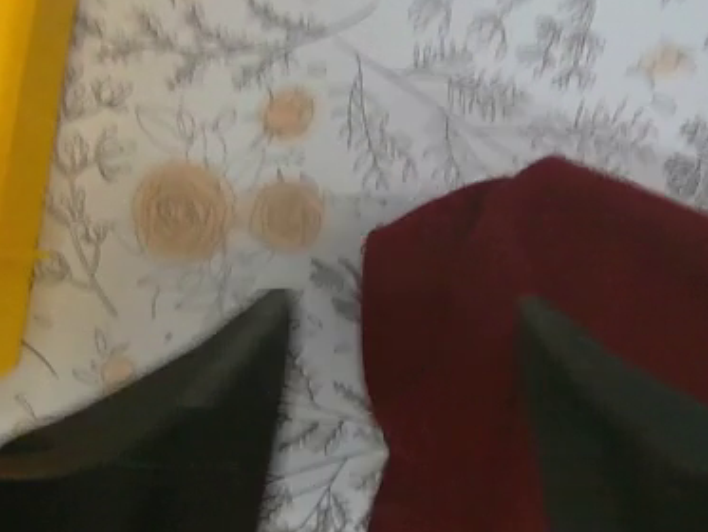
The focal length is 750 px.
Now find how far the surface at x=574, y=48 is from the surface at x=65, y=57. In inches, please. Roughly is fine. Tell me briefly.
Around 8 inches.
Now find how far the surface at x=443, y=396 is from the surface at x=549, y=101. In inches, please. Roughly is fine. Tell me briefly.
Around 5 inches.
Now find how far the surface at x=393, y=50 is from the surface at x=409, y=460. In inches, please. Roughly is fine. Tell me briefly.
Around 6 inches.
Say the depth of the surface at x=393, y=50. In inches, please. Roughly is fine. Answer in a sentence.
I'd say 11 inches.
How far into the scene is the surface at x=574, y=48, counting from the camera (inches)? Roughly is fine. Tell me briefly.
About 11 inches.
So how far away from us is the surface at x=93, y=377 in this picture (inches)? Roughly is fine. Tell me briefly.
12 inches.
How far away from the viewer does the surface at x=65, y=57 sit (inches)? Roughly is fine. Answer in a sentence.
The surface at x=65, y=57 sits about 11 inches away.
